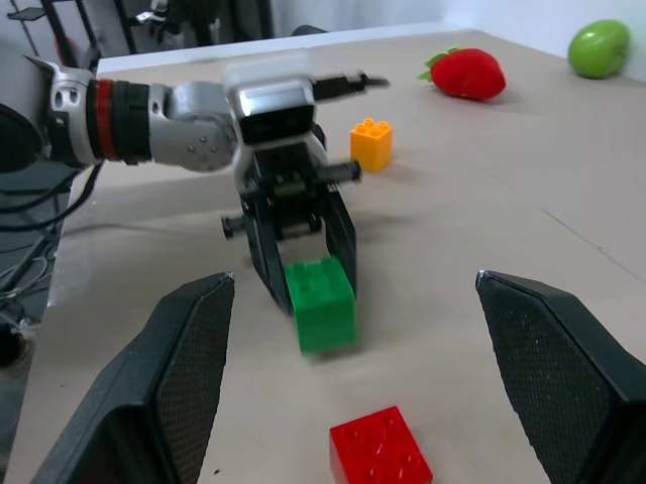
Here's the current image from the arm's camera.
Could you tell me the width of the yellow-orange cube @ (370, 138)? Reply in plain English.
Maybe 0.041 m.
Give your best guess for how wide the green cube @ (321, 292) is. Reply in plain English.
Best guess: 0.031 m.
When you look at this picture and think about how far things are from the camera, which would you say is nearer, the red cube @ (373, 448) or the yellow-orange cube @ (370, 138)? Reply in plain English.
The red cube is closest.
